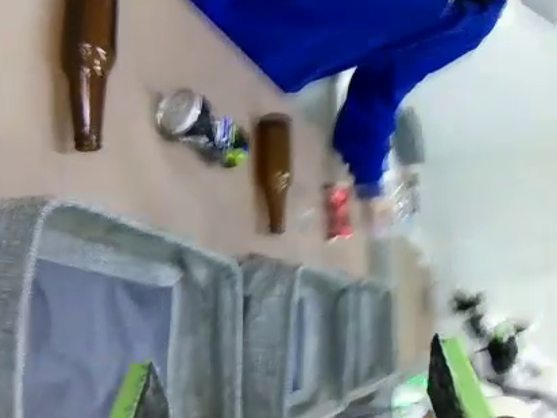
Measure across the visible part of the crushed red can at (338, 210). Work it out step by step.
True size ≈ 11.1 cm
Edge pixels: (337, 184), (340, 237)
Size in the image = √((340 − 337)² + (237 − 184)²) = 53 px
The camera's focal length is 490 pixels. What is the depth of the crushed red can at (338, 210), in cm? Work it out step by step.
Distance from the camera = focal length × true size ÷ size in the image = 490 × 11.1 ÷ 53 = 102.6 cm
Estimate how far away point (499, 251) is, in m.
3.447
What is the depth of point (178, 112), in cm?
53.4
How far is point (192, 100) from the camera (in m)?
0.531
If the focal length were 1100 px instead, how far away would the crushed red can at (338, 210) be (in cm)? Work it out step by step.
Distance from the camera = focal length × true size ÷ size in the image = 1100 × 11.1 ÷ 53 = 230.4 cm
